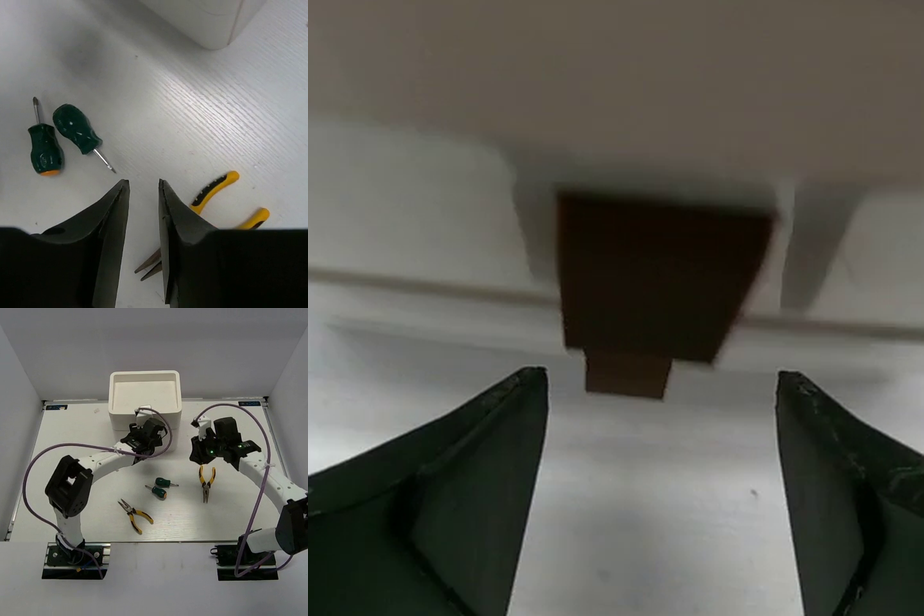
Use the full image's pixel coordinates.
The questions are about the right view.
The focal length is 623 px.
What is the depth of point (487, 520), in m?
0.106
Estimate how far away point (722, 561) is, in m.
0.259
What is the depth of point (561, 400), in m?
0.261
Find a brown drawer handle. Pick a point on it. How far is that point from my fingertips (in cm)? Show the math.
Where the fingertips would meet: at (659, 383), depth: about 14.9 cm
Brown drawer handle: at (662, 291), depth: about 7.1 cm
Ahead = object depth - fingertip depth = 7.1 - 14.9 = -7.8 cm
Right of the fingertips: about 0.3 cm
Down from the fingertips: about -1.9 cm
Total distance = sqrt(ahead^2 + right^2 + down^2) = sqrt((-7.8)^2 + 0.3^2 + (-1.9)^2) = 8.0 cm
